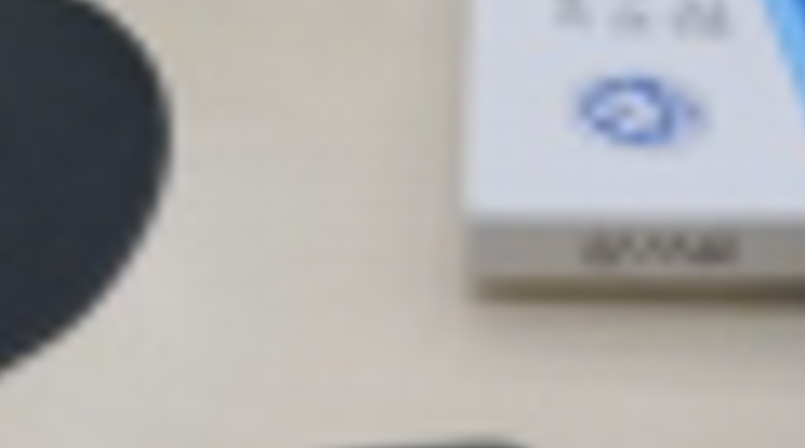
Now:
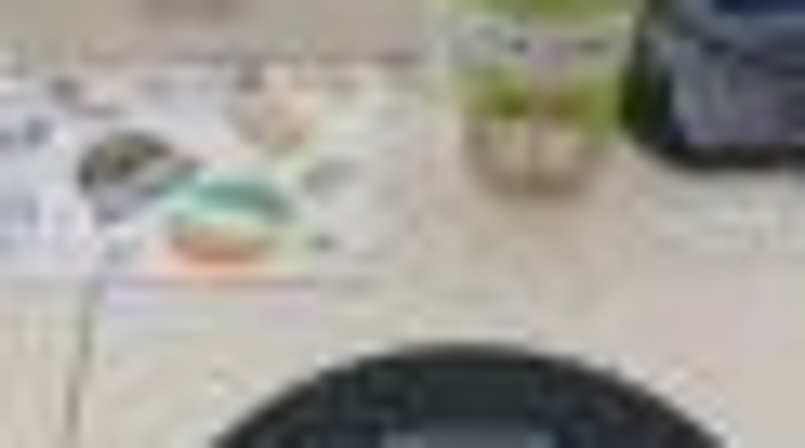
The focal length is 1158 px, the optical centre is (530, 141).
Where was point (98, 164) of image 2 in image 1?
out of view
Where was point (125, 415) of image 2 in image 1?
out of view
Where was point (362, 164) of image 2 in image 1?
out of view
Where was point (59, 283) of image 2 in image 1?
out of view
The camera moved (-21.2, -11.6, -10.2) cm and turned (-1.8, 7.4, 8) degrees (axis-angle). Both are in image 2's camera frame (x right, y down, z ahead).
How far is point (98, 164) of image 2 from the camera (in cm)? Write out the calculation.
Same point in image 1: out of view, so can't triangulate
Depth ≈ 50.0 cm
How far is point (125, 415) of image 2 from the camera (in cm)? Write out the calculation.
Same point in image 1: out of view, so can't triangulate
Depth ≈ 39.6 cm
